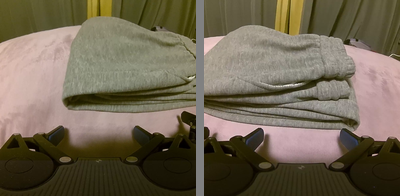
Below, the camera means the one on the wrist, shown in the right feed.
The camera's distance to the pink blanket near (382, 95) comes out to 0.256 metres.
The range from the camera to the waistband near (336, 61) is 0.176 metres.
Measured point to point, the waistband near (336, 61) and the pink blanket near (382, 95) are 0.174 metres apart.
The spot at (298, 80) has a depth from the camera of 0.164 metres.
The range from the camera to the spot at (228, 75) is 0.190 metres.
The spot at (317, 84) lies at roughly 0.179 metres from the camera.
